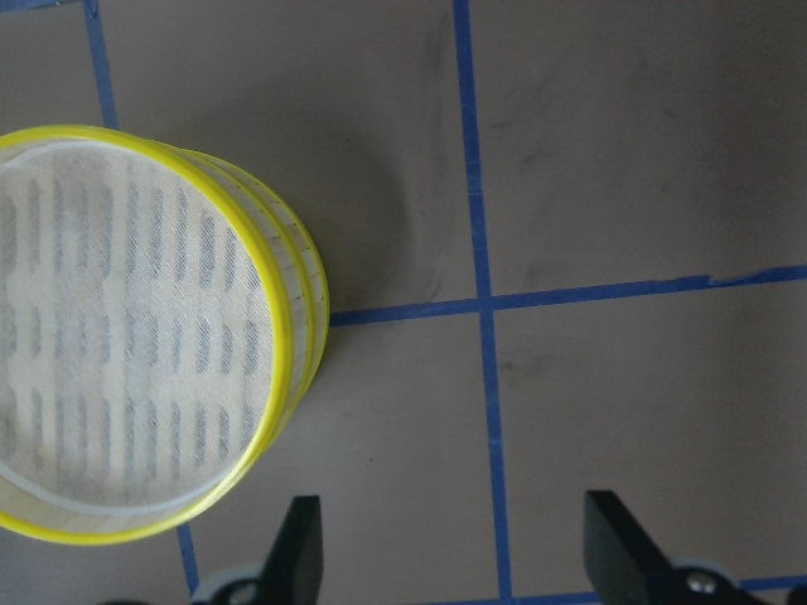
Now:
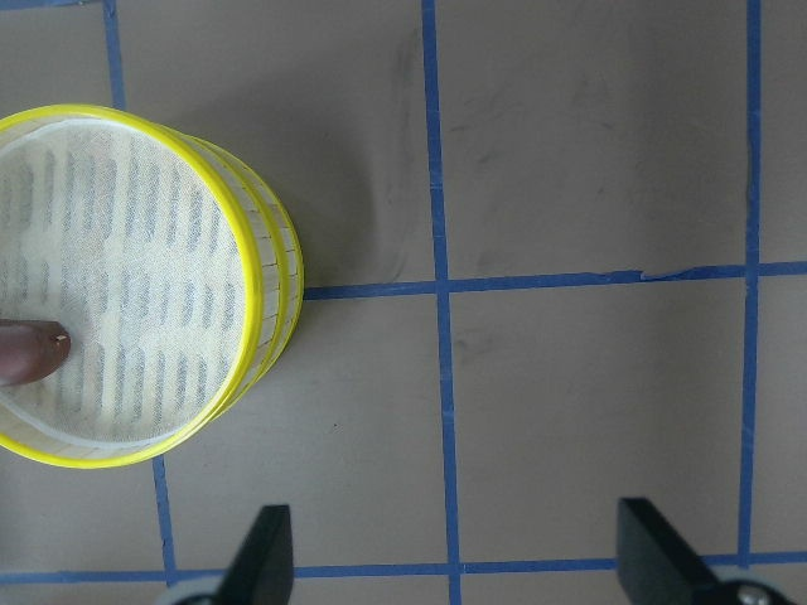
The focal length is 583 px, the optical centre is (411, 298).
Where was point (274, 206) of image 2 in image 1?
[293, 225]
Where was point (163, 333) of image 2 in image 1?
[177, 381]
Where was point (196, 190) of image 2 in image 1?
[207, 217]
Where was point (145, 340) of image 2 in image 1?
[156, 391]
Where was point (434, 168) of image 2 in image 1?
[471, 171]
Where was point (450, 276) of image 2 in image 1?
[494, 292]
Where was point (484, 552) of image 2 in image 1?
[542, 590]
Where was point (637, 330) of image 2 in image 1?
[706, 343]
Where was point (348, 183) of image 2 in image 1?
[374, 193]
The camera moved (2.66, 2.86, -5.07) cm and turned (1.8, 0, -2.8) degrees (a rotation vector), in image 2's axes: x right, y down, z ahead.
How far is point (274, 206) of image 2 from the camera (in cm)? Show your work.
Same point in image 1: (293, 225)
Lens distortion: small
Corrected for the turn = (293, 225) rotated by (-1.8, 0, 2.8) degrees = (297, 238)
Shift in y = 238 - 206 = 32 px
Pixels from centre = 238 - 298 = -60 px
Depth = (focal length * move down - pixels from centre * move ahead) / shift = (583 * 2.86 - (-60) * (-5.07)) / 32 = (1667.38 - 304.2) / 32 = 1363.18 / 32 = 42.6 cm
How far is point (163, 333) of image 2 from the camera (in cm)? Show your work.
Same point in image 1: (177, 381)
Lens distortion: small
Corrected for the turn = (177, 381) rotated by (-1.8, 0, 2.8) degrees = (172, 388)
Shift in y = 388 - 333 = 55 px
Pixels from centre = 388 - 298 = 90 px
Depth = (focal length * move down - pixels from centre * move ahead) / shift = (583 * 2.86 - 90 * (-5.07)) / 55 = (1667.38 - (-456.3)) / 55 = 2123.68 / 55 = 38.6 cm
